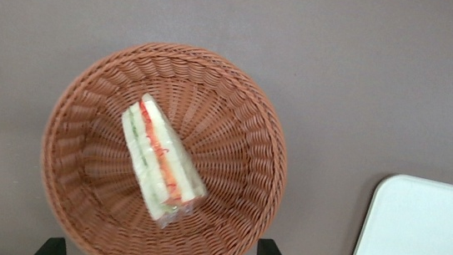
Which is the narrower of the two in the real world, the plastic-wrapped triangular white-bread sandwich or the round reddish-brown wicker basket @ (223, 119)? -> The plastic-wrapped triangular white-bread sandwich.
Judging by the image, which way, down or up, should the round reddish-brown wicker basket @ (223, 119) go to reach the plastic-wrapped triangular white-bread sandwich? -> Down.
